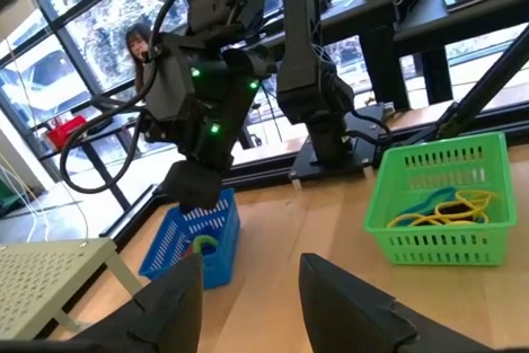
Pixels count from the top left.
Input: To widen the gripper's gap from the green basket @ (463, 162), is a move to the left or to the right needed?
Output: left
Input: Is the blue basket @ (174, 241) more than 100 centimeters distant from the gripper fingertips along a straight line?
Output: no
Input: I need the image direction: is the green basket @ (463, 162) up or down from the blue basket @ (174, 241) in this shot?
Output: up
